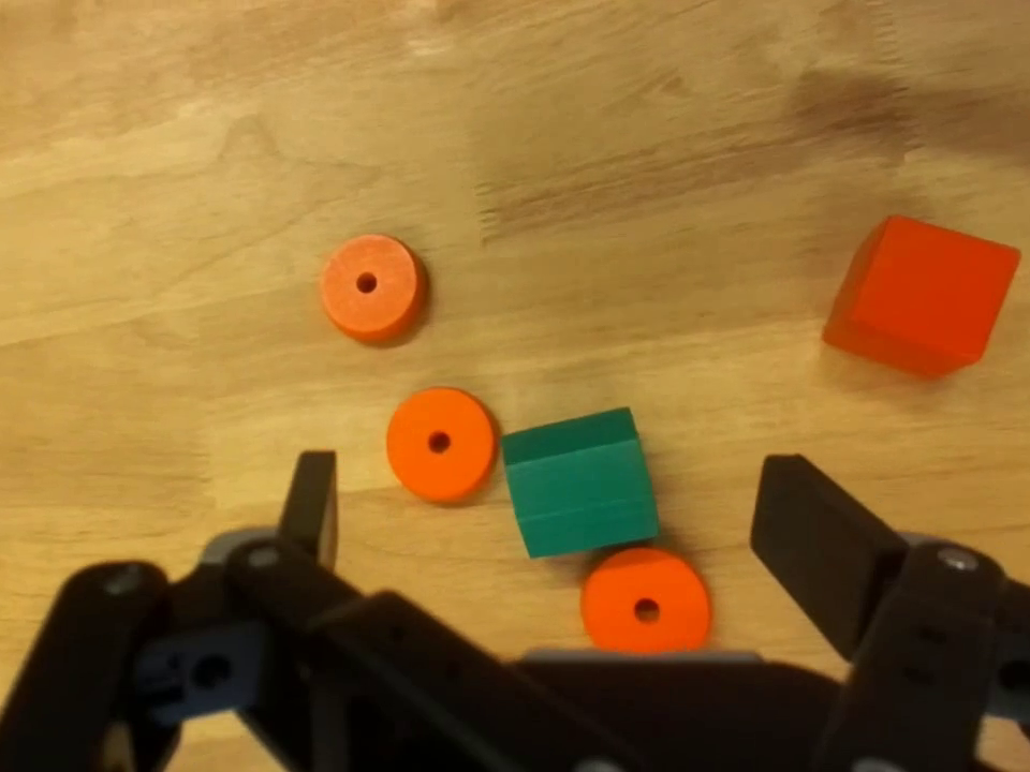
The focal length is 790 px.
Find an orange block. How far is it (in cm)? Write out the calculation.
Position in the image: (922, 296)
Endpoints: (894, 365), (947, 229)
Span in pixels = √((947 − 894)² + (365 − 229)²) = 146 px
Real span ≈ 3.9 cm
Depth = focal length × real span / span in pixels = 790 × 3.9 / 146 = 21.1 cm
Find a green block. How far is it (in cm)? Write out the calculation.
Position in the image: (578, 478)
Endpoints: (512, 500), (646, 471)
Span in pixels = √((646 − 512)² + (500 − 471)²) = 137 px
Real span ≈ 3.7 cm
Depth = focal length × real span / span in pixels = 790 × 3.7 / 137 = 21.3 cm
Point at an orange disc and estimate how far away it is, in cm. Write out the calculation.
Position in the image: (440, 435)
Endpoints: (441, 388), (441, 502)
Span in pixels = 502 − 388 = 114 px
Real span ≈ 3.7 cm
Depth = focal length × real span / span in pixels = 790 × 3.7 / 114 = 25.6 cm
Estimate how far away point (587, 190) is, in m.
0.264
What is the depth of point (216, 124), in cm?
30.5
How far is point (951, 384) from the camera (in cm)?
22.9
